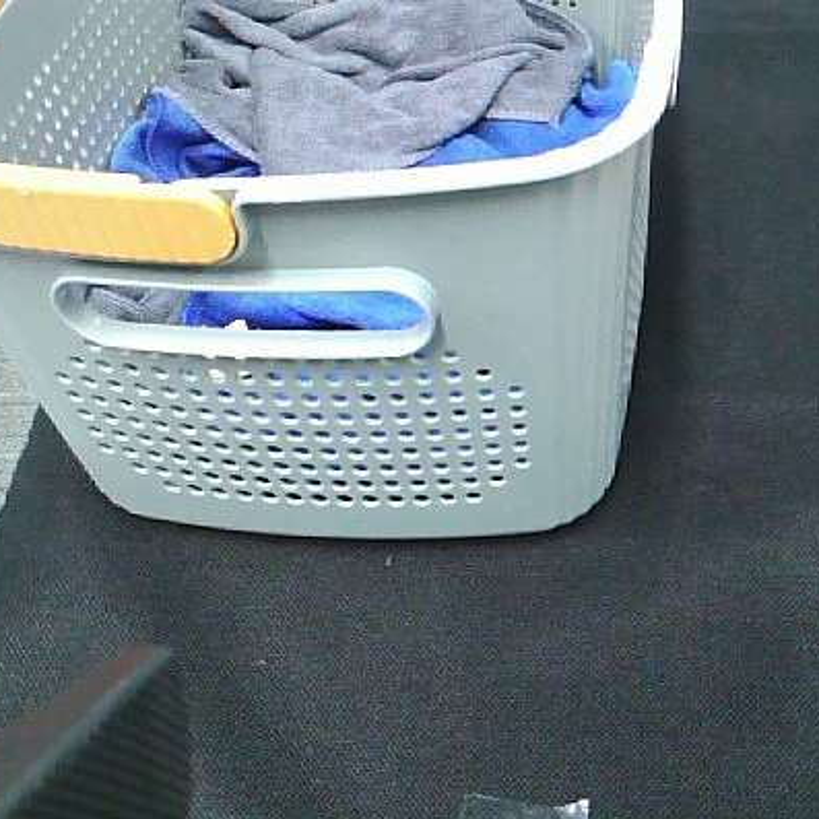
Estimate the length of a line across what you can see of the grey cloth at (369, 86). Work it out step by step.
Actual size ≈ 21.0 cm
Opposite edges: (164, 86), (578, 86)
Size in the image = 578 - 164 = 414 px
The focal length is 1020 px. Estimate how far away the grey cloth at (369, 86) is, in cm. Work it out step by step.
Distance = focal length * actual size / size in the image = 1020 * 21.0 / 414 = 51.7 cm
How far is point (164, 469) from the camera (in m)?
0.390
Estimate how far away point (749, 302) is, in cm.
50.0
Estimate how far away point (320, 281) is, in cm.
29.3
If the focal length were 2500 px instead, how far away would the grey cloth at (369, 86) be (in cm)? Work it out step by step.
Distance = focal length * actual size / size in the image = 2500 * 21.0 / 414 = 126.8 cm
